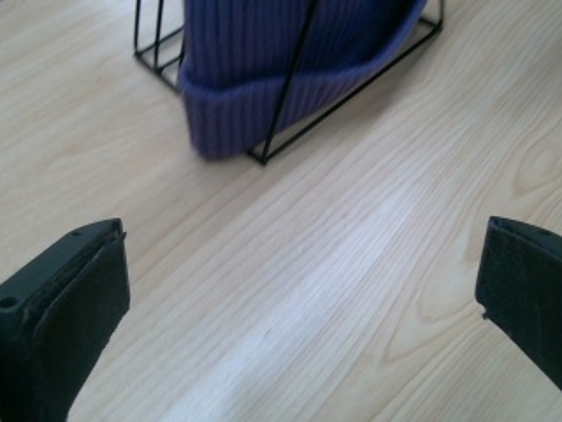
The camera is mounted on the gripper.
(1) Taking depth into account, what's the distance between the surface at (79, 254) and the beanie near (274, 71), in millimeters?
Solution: That's roughly 175 millimeters.
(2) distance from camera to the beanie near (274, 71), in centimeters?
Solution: 21.9 centimeters.
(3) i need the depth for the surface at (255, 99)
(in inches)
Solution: It's 8.5 inches away.
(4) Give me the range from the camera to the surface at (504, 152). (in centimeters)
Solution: Its depth is about 24.2 centimeters.
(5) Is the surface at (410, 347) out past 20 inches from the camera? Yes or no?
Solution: No.
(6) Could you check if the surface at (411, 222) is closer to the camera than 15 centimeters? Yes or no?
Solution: No.
